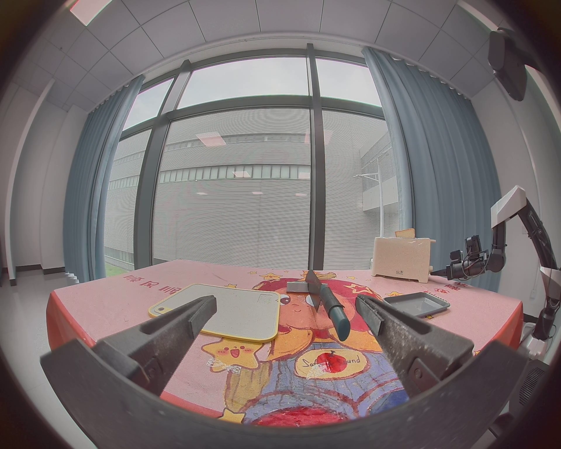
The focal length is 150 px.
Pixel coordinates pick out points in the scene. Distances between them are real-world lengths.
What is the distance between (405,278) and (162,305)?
76.1 cm

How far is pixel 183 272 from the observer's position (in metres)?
0.48

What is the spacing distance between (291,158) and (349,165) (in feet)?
1.44

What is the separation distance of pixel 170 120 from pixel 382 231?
219.0 cm

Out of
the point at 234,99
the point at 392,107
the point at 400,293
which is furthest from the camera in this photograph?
the point at 234,99

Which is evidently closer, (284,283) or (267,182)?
(284,283)

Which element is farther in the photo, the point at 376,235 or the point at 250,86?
the point at 250,86

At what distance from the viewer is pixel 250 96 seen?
3.460ft

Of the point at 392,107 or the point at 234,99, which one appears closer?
the point at 392,107

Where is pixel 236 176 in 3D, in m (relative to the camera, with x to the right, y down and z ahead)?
(-0.338, -0.351, 1.117)

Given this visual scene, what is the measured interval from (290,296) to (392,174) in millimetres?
1202

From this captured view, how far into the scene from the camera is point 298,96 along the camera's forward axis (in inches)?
40.81

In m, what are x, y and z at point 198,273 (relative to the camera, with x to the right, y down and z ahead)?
(-0.302, 0.186, 0.508)

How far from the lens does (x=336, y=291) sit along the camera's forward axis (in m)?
0.41

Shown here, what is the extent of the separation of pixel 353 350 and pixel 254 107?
5.112 feet

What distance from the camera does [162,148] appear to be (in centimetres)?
117.2

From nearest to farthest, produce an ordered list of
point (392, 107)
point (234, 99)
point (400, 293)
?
1. point (400, 293)
2. point (392, 107)
3. point (234, 99)

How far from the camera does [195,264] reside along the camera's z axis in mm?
609

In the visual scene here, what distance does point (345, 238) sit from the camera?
1021 millimetres

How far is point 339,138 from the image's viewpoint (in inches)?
41.79

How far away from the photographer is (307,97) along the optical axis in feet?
3.39

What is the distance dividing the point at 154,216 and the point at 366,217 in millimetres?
1796

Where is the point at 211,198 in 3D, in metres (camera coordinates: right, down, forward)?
(-0.536, -0.192, 1.123)
